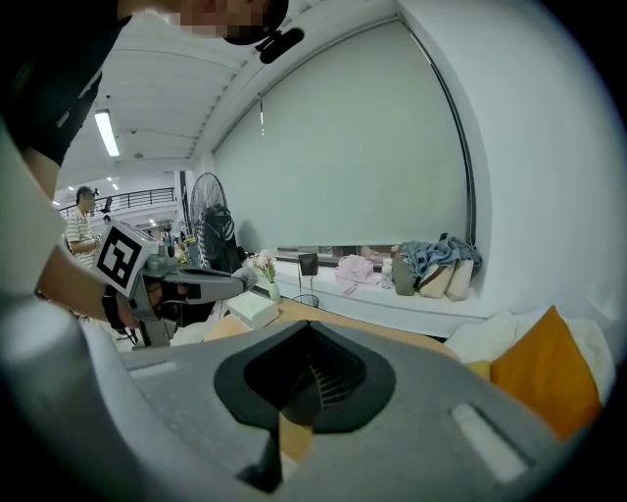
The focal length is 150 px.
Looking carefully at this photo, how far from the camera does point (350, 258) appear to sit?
1076 mm

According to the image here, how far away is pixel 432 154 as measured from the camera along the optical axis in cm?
63.5

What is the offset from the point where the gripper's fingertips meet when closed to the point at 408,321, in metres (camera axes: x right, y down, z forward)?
(0.565, 0.371, 0.602)

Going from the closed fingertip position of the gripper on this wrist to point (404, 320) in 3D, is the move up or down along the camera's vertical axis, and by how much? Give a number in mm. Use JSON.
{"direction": "down", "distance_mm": 369}

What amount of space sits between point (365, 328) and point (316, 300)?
0.598 meters

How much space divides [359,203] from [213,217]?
50.85 inches

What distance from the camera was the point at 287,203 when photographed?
4.681 feet

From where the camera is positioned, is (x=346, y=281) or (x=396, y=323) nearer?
(x=396, y=323)

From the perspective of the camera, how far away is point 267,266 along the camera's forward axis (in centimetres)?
69.1

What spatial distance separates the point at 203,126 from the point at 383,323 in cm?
359.9

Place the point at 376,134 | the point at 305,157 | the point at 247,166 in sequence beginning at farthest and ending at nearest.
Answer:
1. the point at 247,166
2. the point at 305,157
3. the point at 376,134

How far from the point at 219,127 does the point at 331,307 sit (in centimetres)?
289.1

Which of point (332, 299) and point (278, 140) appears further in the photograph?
point (278, 140)

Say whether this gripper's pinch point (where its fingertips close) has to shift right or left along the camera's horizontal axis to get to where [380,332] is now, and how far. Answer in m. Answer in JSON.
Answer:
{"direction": "right", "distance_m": 0.248}

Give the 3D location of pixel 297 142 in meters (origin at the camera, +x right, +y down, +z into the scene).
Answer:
(-0.120, -0.942, 1.175)

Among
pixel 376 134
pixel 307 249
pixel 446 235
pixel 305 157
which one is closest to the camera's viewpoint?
pixel 446 235

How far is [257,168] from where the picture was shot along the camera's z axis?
1.598m

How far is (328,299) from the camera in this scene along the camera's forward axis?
105.6 cm

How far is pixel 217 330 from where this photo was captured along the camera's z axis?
1.650 feet

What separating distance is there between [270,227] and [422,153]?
1.553 m

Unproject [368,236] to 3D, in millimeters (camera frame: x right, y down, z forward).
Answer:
(416, -74, 1018)

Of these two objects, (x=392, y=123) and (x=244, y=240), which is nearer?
(x=392, y=123)

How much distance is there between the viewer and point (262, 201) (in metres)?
1.673

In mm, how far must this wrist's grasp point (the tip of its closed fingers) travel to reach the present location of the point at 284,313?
571

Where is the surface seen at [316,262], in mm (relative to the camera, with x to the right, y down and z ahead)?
(50, 120, 1166)

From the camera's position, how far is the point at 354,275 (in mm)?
991

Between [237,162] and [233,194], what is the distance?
49.7 centimetres
